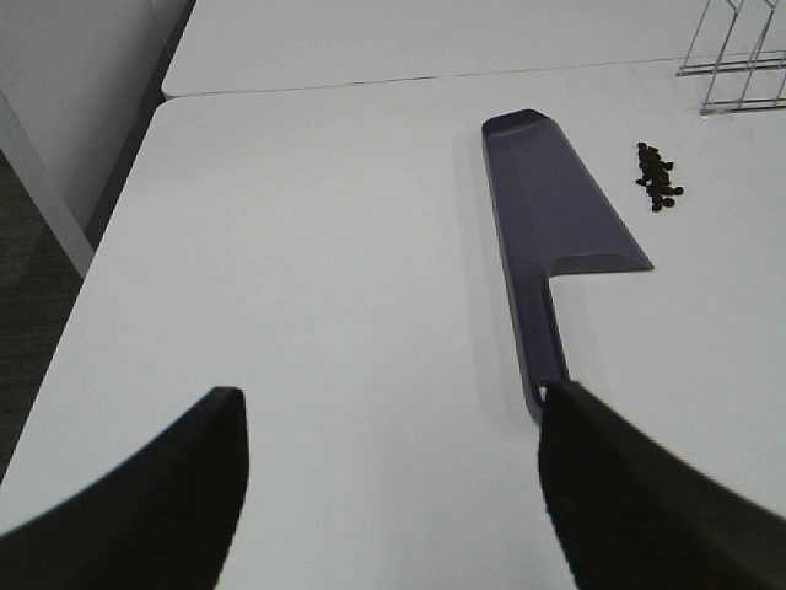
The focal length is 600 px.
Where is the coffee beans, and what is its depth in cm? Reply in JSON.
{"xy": [660, 177], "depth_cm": 54.8}
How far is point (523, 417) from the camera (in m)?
0.40
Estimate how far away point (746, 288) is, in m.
0.46
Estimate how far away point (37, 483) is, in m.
0.38
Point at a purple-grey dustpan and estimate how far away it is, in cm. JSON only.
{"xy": [553, 210], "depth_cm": 52.5}
